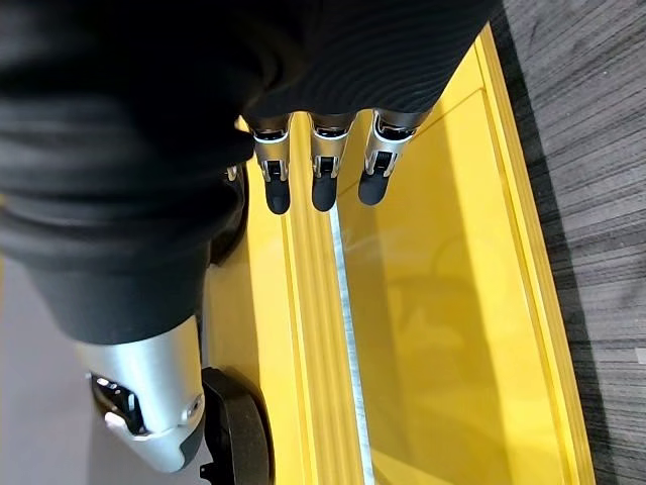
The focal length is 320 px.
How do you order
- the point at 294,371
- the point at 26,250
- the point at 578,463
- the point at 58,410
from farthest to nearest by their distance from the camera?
the point at 58,410, the point at 578,463, the point at 294,371, the point at 26,250

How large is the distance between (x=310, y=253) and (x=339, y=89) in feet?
0.496

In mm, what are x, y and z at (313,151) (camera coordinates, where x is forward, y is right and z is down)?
(154, 3, -52)

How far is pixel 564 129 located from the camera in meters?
0.409

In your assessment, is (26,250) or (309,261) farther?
(309,261)

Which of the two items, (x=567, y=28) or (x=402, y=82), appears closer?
(x=402, y=82)

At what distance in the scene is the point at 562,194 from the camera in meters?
0.411

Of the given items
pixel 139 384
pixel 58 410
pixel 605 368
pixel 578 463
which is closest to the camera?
pixel 139 384

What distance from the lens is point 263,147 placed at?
0.140 meters

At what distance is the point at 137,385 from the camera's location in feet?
0.242

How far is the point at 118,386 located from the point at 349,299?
57.8 centimetres

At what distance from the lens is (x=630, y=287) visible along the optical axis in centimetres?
35.2

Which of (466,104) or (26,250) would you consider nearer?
(26,250)

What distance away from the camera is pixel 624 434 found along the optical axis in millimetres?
354

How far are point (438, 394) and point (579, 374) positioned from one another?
0.170m

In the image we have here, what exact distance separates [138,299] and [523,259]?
386 millimetres

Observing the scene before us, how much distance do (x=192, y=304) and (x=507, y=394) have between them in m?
0.406

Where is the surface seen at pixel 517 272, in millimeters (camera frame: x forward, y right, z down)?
(344, 226, 16)

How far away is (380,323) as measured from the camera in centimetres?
55.1

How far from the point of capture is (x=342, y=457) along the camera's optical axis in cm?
20.7

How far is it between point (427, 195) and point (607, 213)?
20.1 cm

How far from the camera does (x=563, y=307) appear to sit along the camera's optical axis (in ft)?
1.346

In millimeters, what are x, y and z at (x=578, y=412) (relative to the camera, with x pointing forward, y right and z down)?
(315, 269, 154)
